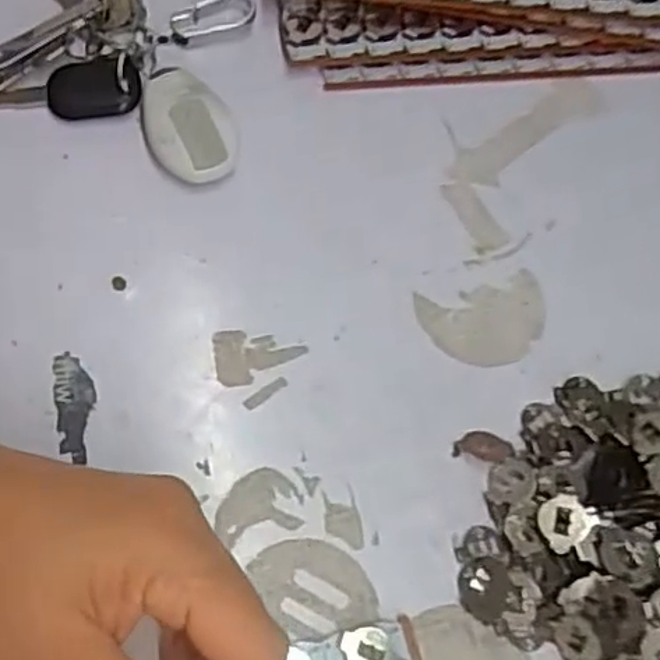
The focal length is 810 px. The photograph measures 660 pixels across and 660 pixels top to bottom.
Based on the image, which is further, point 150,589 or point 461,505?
point 461,505

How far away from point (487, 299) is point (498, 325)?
0.012 m

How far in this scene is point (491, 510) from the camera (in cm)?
33.4

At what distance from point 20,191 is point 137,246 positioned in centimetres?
5.8

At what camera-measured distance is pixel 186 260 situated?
0.339 m

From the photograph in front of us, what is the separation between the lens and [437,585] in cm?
32.3

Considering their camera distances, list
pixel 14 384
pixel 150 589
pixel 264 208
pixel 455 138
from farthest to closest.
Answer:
pixel 455 138
pixel 264 208
pixel 14 384
pixel 150 589

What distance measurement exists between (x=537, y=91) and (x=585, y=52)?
0.028 metres

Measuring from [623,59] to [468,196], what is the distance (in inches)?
4.12

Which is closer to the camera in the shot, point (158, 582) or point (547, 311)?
point (158, 582)

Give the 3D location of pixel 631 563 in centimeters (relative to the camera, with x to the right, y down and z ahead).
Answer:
(10.1, 8.1, 31.7)

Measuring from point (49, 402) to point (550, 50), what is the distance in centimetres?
28.0

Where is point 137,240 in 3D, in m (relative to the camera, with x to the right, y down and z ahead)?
(-0.083, -0.039, 0.337)

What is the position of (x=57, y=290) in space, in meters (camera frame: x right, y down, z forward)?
(-0.114, -0.016, 0.323)

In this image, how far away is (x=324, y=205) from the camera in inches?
14.14

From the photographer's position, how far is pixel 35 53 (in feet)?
1.126

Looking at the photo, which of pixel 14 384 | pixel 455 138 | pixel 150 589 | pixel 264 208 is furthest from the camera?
pixel 455 138

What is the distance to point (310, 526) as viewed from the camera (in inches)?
12.54

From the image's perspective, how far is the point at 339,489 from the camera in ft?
1.066

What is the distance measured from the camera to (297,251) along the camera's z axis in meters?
0.350

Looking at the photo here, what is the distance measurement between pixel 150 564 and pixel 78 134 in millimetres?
211

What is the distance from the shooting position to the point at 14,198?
13.07 inches

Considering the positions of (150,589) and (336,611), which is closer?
(150,589)
